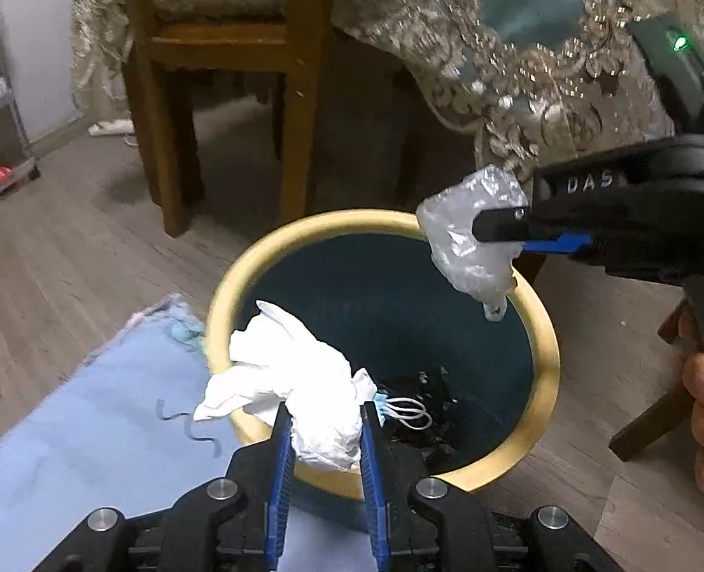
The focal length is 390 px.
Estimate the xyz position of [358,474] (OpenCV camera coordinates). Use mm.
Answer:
(5, 101, 194)

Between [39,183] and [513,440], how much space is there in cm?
133.3

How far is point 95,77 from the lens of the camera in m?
0.538

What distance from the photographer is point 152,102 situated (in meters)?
0.558

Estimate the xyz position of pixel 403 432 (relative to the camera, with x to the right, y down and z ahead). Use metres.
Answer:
(0.055, 0.152, 0.389)

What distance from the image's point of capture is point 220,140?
3.464 ft

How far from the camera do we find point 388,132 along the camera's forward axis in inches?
40.17

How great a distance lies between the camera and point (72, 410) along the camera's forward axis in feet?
0.731

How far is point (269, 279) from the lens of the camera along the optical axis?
12.73 inches

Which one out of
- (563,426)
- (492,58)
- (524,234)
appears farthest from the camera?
(563,426)

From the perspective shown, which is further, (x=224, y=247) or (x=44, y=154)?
(x=44, y=154)

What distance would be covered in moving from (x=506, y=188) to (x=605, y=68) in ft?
0.531

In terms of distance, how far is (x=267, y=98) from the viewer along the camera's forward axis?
51.18 inches

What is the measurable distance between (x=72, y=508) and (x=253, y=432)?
0.143 meters

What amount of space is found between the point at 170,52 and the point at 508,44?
458mm

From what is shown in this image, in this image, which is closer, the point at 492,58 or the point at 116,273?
the point at 492,58

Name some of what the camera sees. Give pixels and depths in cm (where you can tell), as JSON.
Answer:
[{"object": "crumpled white paper wad", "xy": [295, 376]}, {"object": "wooden chair", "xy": [219, 52], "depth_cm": 41.6}, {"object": "light blue blanket", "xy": [77, 446], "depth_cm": 20.5}, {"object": "plastic bag", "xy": [460, 237], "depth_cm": 21.2}, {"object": "lace-edged cloth", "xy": [555, 33]}]

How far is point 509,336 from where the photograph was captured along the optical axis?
32.2 cm
